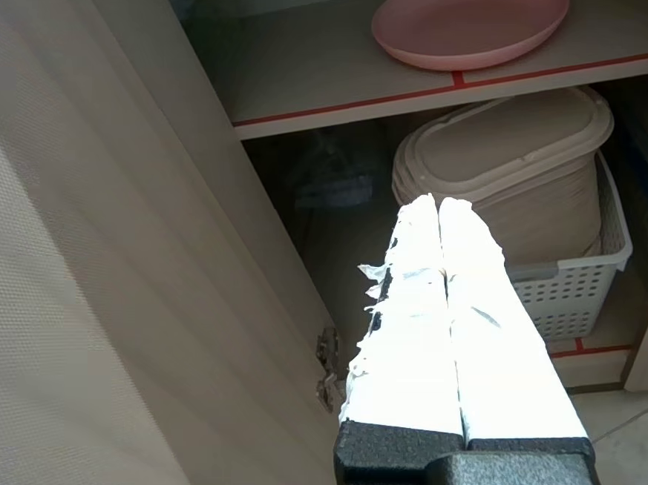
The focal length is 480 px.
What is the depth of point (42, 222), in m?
0.243
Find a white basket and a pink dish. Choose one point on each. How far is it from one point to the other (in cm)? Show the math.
White basket: pixel (563, 289), depth ≈ 61.4 cm
Pink dish: pixel (467, 18), depth ≈ 52.8 cm
Difference in the image plane ≈ 33.5 cm
Depth difference = 61.4 - 52.8 = 8.6 cm
Distance = √(difference in the image plane² + depth difference²) = √(33.5² + 8.6²) = 34.6 cm
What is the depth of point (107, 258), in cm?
28.2
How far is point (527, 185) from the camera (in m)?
0.527
